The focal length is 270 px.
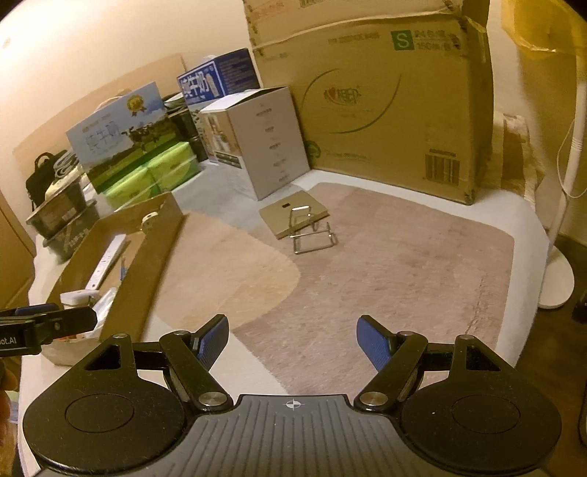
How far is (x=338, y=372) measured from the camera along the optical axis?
234 millimetres

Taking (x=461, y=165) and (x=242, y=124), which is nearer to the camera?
(x=461, y=165)

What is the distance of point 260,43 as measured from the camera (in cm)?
40.4

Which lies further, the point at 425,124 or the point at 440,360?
the point at 425,124

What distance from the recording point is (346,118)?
0.405 meters

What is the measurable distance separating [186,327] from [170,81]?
6.231 feet

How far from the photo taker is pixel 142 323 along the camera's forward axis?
1.078 ft

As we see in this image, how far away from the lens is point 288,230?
398 millimetres

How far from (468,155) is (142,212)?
1.951 feet

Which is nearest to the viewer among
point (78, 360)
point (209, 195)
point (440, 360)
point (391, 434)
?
point (391, 434)

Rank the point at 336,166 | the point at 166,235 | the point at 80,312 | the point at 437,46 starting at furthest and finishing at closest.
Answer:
the point at 336,166, the point at 166,235, the point at 437,46, the point at 80,312

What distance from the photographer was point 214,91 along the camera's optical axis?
509mm

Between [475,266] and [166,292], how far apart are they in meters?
0.416

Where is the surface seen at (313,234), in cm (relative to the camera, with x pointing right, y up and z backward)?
(2.9, 2.7, -38.8)

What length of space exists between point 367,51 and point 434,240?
0.900 ft

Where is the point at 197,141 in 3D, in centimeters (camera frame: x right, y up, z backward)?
(-28.0, 33.1, -72.5)

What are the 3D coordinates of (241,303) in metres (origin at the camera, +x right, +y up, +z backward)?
(-0.062, -0.061, -0.325)

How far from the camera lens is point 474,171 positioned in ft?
1.029

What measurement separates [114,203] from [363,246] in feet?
1.905

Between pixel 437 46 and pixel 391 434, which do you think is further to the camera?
pixel 437 46

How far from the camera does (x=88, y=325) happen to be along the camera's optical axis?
6.20 inches

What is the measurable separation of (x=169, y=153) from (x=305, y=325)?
0.587 m

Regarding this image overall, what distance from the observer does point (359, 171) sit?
46.2cm
